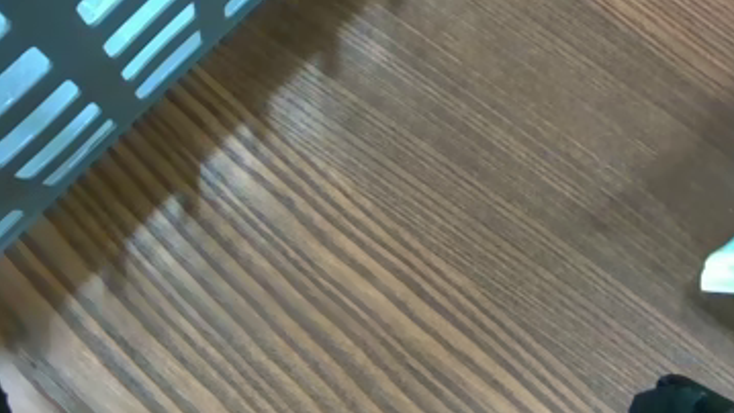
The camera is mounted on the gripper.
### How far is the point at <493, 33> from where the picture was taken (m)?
0.259 m

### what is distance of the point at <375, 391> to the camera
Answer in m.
0.235 m

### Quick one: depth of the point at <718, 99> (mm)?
263 mm

